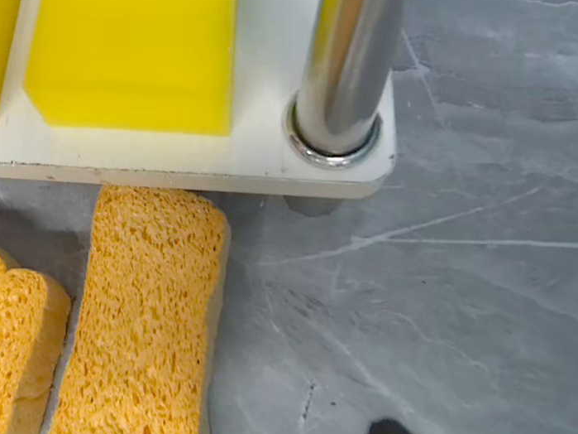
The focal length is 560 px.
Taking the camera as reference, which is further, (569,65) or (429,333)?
(569,65)

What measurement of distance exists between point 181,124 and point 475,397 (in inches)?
5.83

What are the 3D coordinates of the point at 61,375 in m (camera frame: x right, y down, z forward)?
(-0.098, 0.065, 0.234)

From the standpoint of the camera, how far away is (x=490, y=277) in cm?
26.3

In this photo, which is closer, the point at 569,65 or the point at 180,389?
the point at 180,389

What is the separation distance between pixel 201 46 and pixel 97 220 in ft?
0.28

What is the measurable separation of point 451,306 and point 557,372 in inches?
1.50

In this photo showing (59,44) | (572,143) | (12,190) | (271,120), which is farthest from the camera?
(572,143)

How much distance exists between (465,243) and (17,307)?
18.5 cm

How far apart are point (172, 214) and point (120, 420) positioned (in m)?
0.07

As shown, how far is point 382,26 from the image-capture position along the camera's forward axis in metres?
0.13

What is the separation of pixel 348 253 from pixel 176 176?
0.299 ft

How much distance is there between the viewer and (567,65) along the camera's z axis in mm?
291

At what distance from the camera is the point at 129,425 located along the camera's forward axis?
0.679 feet

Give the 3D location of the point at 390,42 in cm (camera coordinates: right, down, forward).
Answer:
(2.2, -3.9, 14.0)

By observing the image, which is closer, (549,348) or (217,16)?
(217,16)

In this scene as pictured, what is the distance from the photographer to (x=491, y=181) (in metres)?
0.27

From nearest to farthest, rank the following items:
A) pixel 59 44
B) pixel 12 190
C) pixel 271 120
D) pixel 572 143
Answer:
pixel 59 44 < pixel 271 120 < pixel 12 190 < pixel 572 143

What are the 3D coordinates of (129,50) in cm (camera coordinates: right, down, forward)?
(-5.2, -5.1, 17.4)

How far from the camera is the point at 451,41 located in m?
0.29

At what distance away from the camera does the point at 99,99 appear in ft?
0.58

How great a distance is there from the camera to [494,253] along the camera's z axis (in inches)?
10.46

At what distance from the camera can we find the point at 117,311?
21.5 cm
